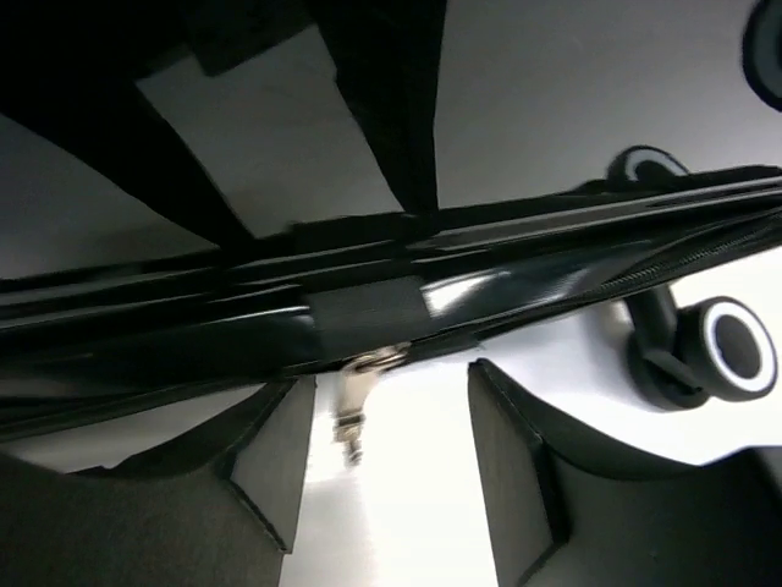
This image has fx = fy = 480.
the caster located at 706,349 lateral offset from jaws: 15cm right
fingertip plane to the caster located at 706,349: 5cm
